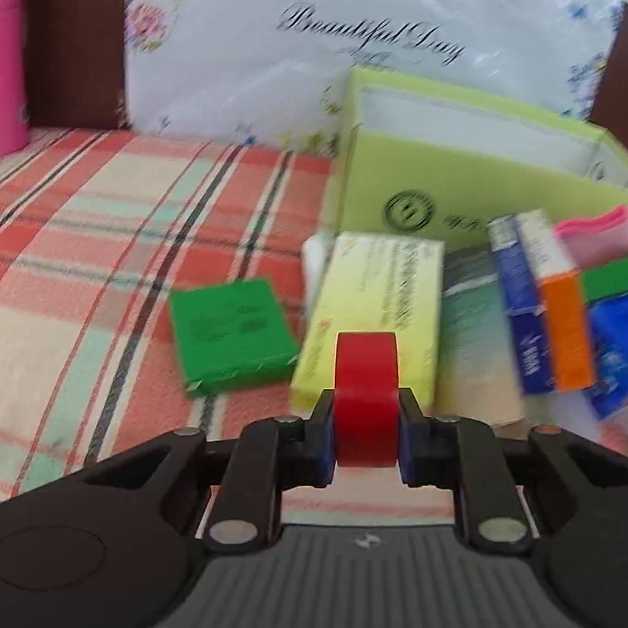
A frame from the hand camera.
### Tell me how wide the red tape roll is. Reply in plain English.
The red tape roll is roughly 1.7 cm across.

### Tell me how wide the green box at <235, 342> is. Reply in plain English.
The green box at <235, 342> is roughly 5.7 cm across.

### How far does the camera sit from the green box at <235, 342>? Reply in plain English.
The picture puts the green box at <235, 342> at a depth of 21.9 cm.

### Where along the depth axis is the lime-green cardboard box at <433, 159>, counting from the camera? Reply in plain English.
The picture puts the lime-green cardboard box at <433, 159> at a depth of 28.3 cm.

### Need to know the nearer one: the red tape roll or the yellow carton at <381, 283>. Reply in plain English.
Looking at the red tape roll and the yellow carton at <381, 283>, the camera sits closer to the red tape roll.

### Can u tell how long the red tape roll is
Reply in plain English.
Measured end to end, the red tape roll is approximately 4.0 cm.

